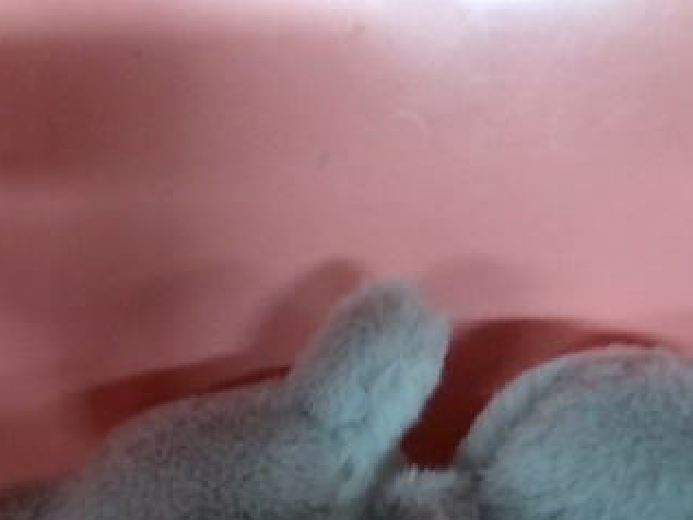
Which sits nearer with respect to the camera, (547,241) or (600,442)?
(600,442)

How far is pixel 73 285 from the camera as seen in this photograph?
0.199m

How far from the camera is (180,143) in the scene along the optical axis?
0.191 metres

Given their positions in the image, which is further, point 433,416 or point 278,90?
point 433,416

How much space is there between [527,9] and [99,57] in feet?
0.306

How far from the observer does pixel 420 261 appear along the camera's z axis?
0.667ft

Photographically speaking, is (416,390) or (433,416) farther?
(433,416)

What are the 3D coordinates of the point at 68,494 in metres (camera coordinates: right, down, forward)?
(-0.058, 0.049, 0.172)

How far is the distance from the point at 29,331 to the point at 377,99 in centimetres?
9.9

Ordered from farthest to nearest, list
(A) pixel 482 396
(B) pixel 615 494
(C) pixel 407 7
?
(A) pixel 482 396 > (C) pixel 407 7 > (B) pixel 615 494

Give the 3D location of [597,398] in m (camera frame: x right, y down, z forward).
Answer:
(0.050, 0.028, 0.168)

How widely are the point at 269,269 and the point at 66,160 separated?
0.053 meters

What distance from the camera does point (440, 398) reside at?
21.4 centimetres

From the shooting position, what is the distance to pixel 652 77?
0.639ft

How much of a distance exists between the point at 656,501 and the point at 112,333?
4.98 inches

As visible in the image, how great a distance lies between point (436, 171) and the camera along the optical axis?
0.197 metres

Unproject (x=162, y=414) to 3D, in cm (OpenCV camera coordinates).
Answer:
(-4.0, 3.3, 18.0)

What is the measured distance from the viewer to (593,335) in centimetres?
21.2

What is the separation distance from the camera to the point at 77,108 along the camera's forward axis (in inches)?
7.38

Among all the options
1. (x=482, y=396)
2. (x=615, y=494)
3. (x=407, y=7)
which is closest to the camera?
(x=615, y=494)

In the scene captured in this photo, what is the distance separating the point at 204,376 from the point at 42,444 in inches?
1.83

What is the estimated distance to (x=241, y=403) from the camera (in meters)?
0.178
